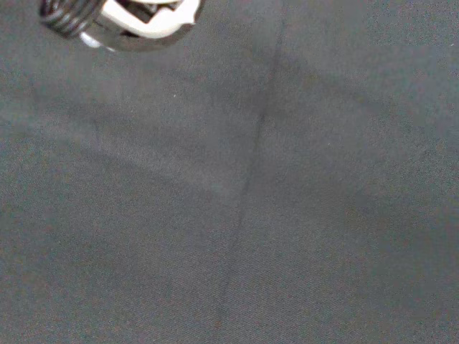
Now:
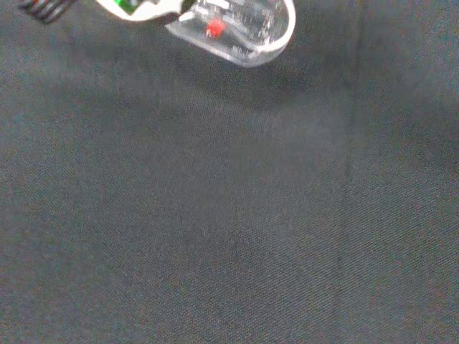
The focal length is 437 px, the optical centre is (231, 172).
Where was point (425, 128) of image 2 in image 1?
[298, 194]
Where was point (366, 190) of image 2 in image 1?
[251, 237]
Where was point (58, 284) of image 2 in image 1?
[6, 294]
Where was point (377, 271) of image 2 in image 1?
[250, 297]
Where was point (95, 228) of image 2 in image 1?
[40, 250]
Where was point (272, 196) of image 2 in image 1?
[183, 236]
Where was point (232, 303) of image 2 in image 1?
[142, 315]
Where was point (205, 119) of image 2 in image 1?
[139, 169]
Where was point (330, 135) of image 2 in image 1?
[232, 192]
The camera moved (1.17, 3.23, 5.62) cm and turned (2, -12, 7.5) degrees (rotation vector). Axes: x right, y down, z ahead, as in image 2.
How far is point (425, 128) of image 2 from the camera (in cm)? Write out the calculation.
Same point in image 1: (298, 194)
Lens distortion: small
Without the rotation = (298, 194) rotated by (-2, 12, -7.5) degrees = (400, 195)
Parallax in y = 195 - 128 = 67 px
Pixels from centre = 195 - 172 = 23 px
Depth = (focal length × move down - pixels from centre × move ahead) / parallax = (437 × 3.23 - 23 × 5.62) / 67 = (1411.51 - 129.26) / 67 = 1282.25 / 67 = 19.1 cm
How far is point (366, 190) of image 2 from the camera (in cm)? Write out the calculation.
Same point in image 1: (251, 237)
Lens distortion: small
Without the rotation = (251, 237) rotated by (-2, 12, -7.5) degrees = (355, 246)
Parallax in y = 246 - 190 = 56 px
Pixels from centre = 246 - 172 = 74 px
Depth = (focal length × move down - pixels from centre × move ahead) / parallax = (437 × 3.23 - 74 × 5.62) / 56 = (1411.51 - 415.88) / 56 = 995.63 / 56 = 17.8 cm
